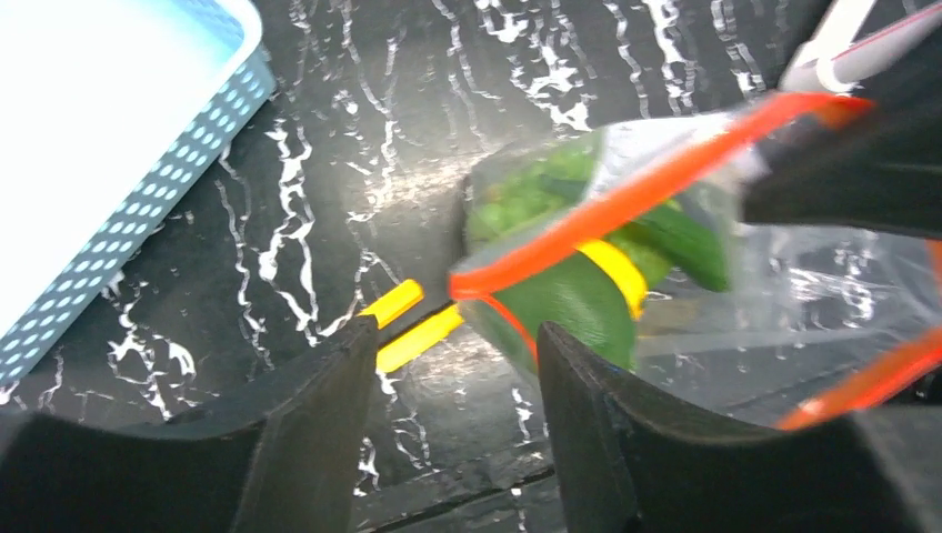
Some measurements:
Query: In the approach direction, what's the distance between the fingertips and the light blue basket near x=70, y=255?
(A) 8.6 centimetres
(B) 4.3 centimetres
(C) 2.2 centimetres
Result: A
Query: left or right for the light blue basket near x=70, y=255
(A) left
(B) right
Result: A
